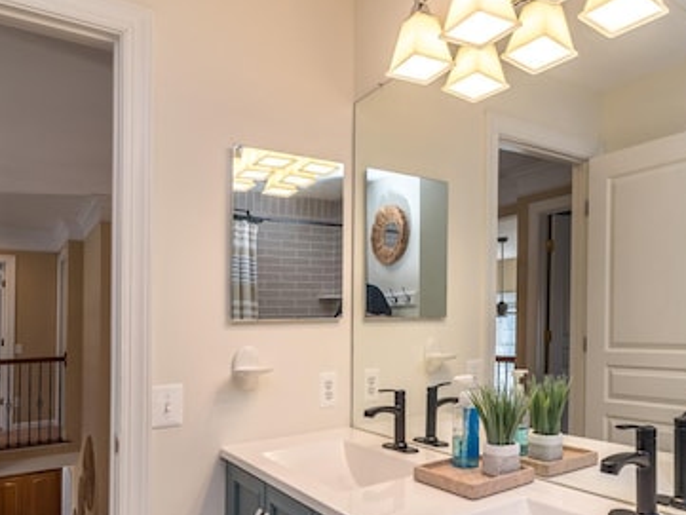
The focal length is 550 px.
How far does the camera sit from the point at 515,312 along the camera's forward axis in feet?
5.34

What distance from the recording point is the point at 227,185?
75.7 inches

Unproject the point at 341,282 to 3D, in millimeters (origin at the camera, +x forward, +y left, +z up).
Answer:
(2140, 2, -100)

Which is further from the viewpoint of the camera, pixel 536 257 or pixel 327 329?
pixel 327 329

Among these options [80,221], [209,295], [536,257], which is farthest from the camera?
[80,221]

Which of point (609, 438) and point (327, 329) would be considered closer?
point (609, 438)

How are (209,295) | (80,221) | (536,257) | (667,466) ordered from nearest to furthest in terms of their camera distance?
(667,466) < (536,257) < (209,295) < (80,221)

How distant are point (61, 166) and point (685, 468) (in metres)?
4.26

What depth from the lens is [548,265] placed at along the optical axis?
1.53 m

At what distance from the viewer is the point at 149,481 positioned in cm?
171

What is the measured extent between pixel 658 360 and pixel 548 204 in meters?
0.51

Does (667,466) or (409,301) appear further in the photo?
(409,301)

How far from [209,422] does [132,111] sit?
101cm

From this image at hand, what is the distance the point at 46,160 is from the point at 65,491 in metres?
4.17

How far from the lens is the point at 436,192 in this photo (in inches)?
77.9

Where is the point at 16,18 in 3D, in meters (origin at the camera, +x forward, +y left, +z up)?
(1.68, 0.91, 0.67)

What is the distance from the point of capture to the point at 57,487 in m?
6.30

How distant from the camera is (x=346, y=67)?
2.21 meters

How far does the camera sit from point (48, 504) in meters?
6.20

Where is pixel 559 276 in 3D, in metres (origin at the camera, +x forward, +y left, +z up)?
(1.50, -0.60, -0.05)

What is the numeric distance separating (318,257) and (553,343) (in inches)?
36.6

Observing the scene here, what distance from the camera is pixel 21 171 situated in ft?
14.3

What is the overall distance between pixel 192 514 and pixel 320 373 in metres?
0.63
